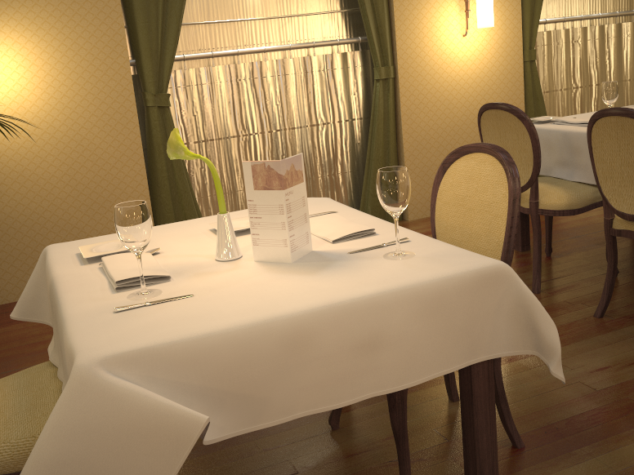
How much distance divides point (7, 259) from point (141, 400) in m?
3.26

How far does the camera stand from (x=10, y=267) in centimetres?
428

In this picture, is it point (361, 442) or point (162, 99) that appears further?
point (162, 99)

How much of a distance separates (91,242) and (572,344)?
6.45ft

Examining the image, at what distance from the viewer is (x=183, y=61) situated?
4677mm

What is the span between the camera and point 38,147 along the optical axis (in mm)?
4214

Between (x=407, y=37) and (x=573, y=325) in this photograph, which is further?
(x=407, y=37)

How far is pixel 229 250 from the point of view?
1.98 meters

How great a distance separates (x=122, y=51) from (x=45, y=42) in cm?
44

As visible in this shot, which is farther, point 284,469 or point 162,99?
point 162,99

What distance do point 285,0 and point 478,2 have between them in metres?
1.31

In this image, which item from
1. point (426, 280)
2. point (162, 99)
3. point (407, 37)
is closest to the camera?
point (426, 280)

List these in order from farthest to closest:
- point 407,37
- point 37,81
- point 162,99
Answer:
point 407,37 → point 162,99 → point 37,81

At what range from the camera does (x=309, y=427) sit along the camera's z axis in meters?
2.58

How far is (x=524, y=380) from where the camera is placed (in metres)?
2.77

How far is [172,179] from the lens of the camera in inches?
181

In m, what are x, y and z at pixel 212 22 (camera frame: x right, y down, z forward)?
(-0.68, -1.40, 4.65)

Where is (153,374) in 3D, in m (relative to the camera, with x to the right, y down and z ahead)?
(-0.33, 0.27, 1.46)

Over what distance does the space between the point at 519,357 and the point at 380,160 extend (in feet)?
8.03

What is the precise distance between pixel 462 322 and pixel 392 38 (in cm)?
368

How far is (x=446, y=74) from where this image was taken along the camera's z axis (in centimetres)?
522

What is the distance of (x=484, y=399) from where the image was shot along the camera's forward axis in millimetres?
1873

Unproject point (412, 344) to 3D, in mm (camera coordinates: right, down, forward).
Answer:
(221, 245, 1682)
